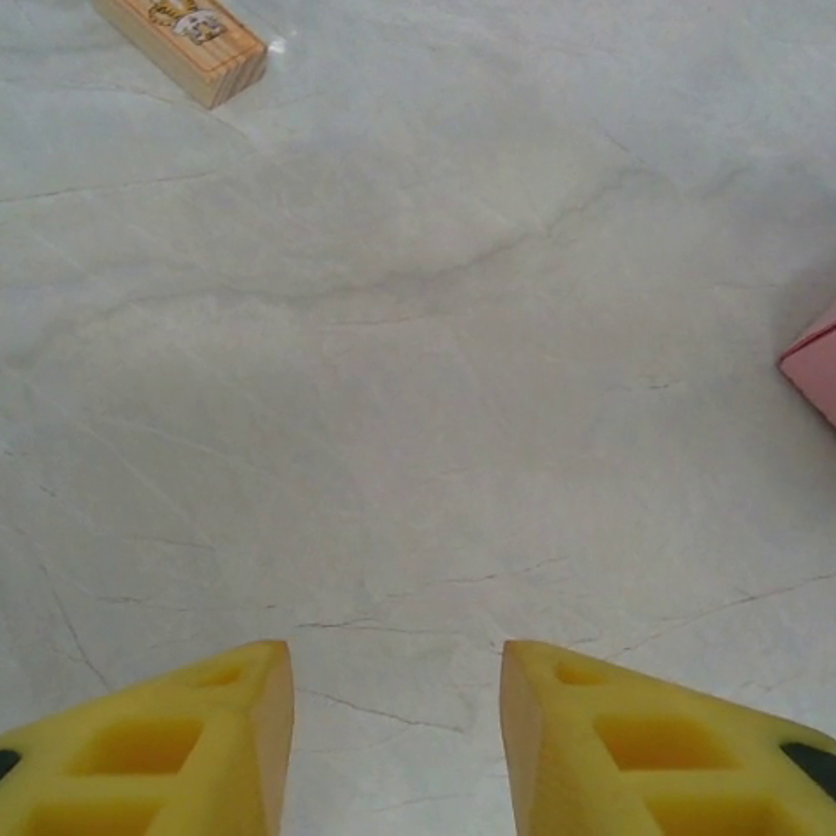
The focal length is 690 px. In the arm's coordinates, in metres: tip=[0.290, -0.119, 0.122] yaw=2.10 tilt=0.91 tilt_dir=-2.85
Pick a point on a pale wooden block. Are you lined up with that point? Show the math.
Pale wooden block: pixel (183, 26)
Where the gripper would land if lowered vertically: (284, 703)
Gap right in the image ≈ -0.052 m
Gap up in the image ≈ 0.219 m
Image right, in the arm's axes = (cos(yaw), sin(yaw)) = (cos(2.10), sin(2.10)) = (-0.505, 0.863)
Image up, in the arm's axes = (-sin(yaw), cos(yaw)) = (-0.863, -0.505)
Move = gap right × image right + gap up × image up = -0.052 × (-0.505, 0.863) + 0.219 × (-0.863, -0.505) = (-0.163, -0.155) m
New position = tip + move = (0.290, -0.119) + (-0.163, -0.155) = (0.127, -0.274) m
Distance to move = √((-0.163)² + (-0.155)²) = 0.225 m
Lined up (within 0.02 m)? 0.225 ≥ 0.02, so no
